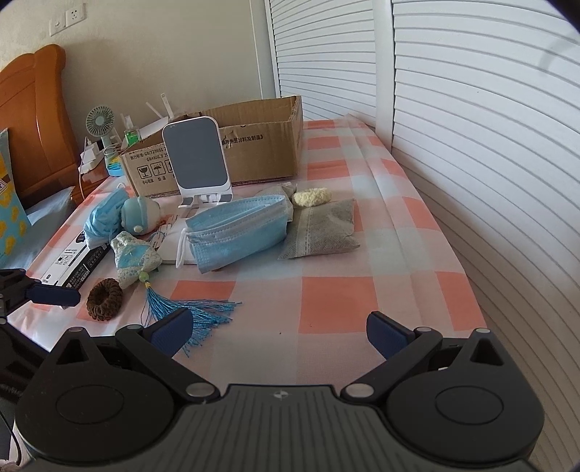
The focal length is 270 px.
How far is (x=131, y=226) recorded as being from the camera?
27.0 centimetres

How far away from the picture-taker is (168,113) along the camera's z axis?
881 mm

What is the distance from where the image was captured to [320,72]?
0.644 metres

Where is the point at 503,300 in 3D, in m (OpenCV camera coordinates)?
(0.322, 0.073, 0.287)

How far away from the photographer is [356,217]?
0.862 feet

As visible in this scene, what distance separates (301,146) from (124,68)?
0.938m

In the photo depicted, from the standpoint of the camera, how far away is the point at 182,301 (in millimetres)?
209

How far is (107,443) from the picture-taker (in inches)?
1.32

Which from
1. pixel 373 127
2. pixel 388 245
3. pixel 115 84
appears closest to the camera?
pixel 388 245

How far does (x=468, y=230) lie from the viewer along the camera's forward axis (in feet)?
1.096

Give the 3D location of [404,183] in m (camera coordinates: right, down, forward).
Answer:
(0.154, -0.082, 0.306)

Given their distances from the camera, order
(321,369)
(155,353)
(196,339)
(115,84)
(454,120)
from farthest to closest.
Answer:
(115,84)
(454,120)
(196,339)
(321,369)
(155,353)

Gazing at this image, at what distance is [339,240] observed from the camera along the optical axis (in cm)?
21.9

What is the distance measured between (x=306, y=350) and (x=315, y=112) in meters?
0.796

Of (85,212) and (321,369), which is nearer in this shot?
(321,369)

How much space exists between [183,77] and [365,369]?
1.154 meters

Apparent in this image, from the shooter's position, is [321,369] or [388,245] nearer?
[321,369]

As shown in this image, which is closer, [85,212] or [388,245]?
[388,245]

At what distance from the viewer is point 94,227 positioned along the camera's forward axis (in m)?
0.248

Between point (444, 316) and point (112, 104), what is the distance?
1.226 metres

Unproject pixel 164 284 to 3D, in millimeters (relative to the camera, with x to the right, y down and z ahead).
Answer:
(-105, 32, 228)

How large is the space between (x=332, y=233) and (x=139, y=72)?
1.087 m

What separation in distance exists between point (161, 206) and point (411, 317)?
329 millimetres
